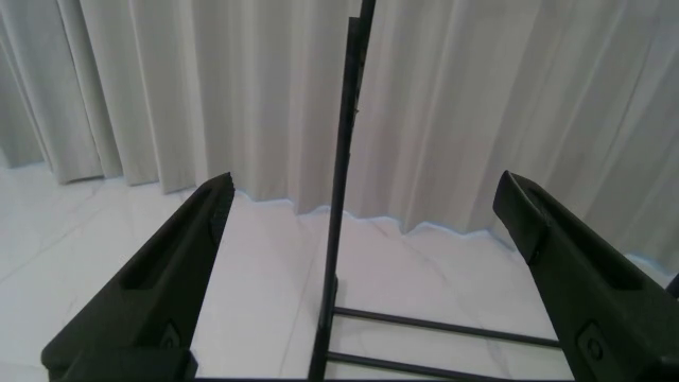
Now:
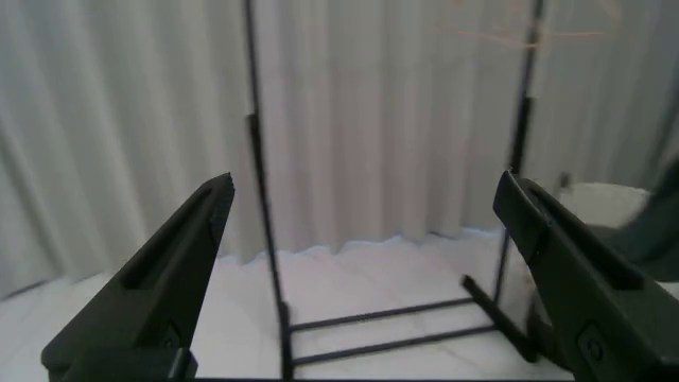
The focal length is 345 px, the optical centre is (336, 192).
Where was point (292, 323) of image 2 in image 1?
[337, 304]
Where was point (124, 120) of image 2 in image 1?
[205, 16]
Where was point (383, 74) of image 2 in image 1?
[541, 18]
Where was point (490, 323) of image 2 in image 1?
out of view
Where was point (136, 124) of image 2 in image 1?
[217, 25]
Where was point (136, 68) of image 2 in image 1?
out of view
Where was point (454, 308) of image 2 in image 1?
[547, 352]
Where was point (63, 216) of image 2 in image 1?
[128, 114]
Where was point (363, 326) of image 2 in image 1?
[421, 336]
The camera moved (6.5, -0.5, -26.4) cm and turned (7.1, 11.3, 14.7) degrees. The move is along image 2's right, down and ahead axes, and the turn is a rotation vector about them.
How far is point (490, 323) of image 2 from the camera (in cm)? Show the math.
Match in image 1: out of view, so can't triangulate
Depth ≈ 116.0 cm
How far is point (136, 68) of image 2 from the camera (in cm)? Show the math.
Match in image 1: out of view, so can't triangulate
Depth ≈ 125.6 cm
